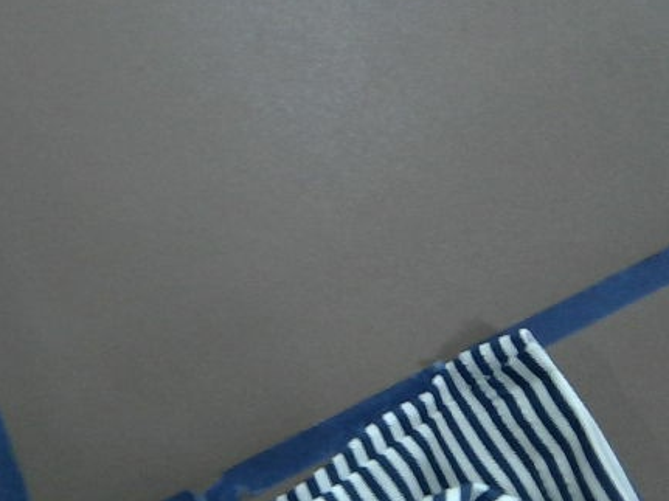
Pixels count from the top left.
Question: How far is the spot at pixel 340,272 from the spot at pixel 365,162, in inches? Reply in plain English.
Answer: From the spot at pixel 340,272 to the spot at pixel 365,162 it is 1.6in.

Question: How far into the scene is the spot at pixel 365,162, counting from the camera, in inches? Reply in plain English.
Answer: Measured from the camera, the spot at pixel 365,162 is 9.7in away.

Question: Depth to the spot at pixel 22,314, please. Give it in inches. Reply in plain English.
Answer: From the lens, the spot at pixel 22,314 is about 9.1in away.

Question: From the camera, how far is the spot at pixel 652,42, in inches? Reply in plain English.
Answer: The camera is separated from the spot at pixel 652,42 by 10.3in.

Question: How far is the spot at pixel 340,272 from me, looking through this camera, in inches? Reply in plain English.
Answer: Measured from the camera, the spot at pixel 340,272 is 9.3in away.

